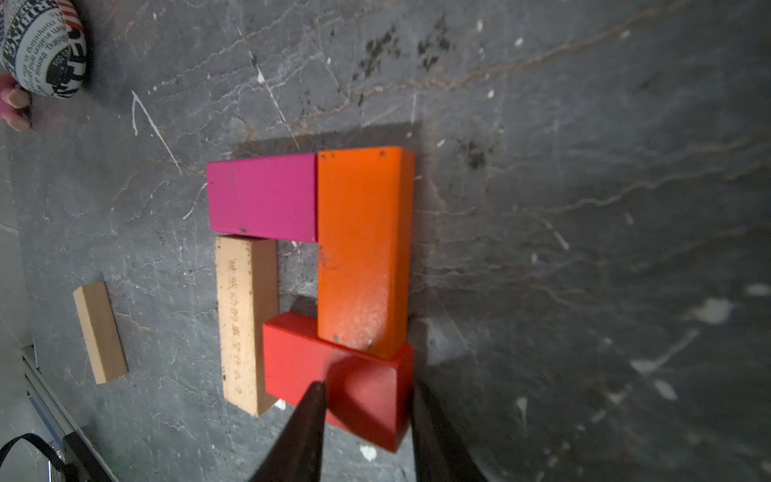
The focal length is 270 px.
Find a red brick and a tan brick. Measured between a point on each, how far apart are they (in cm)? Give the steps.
Red brick: at (292, 354), depth ~ 10.3 cm
Tan brick: at (246, 321), depth ~ 11.6 cm
Difference across the image ~ 2.5 cm
Depth difference = 11.6 - 10.3 = 1.3 cm
Straight-line distance = sqrt(difference across the image**2 + depth difference**2) = sqrt(2.5**2 + 1.3**2) = 2.8 cm
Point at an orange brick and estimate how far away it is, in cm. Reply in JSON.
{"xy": [360, 250], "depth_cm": 8.4}
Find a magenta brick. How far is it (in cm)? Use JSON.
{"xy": [262, 196], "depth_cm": 10.2}
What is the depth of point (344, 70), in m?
0.096
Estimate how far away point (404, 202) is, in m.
0.081
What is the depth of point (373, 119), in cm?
9.3
